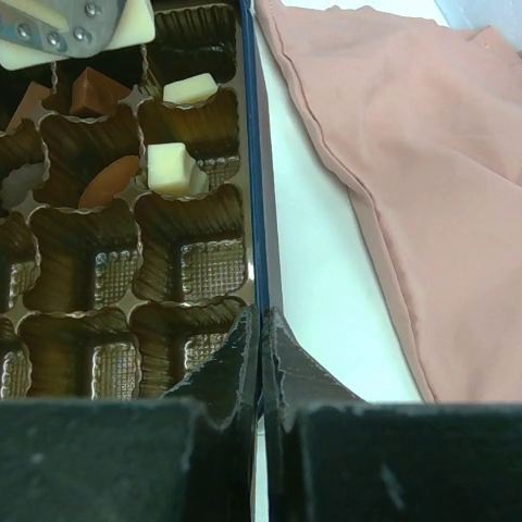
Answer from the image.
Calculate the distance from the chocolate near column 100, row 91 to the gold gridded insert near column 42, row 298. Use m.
roughly 0.093 m
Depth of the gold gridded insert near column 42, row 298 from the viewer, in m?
I'd say 0.185 m.
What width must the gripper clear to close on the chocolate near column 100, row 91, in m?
Something like 0.021 m.
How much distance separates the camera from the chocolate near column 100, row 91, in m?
0.205 m, roughly.
